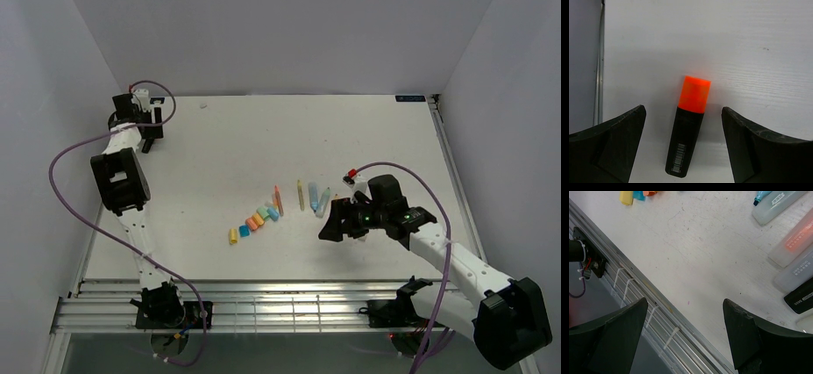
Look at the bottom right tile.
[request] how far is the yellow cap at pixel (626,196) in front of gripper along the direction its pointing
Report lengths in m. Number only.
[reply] 0.235
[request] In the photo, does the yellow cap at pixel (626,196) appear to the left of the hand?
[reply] yes
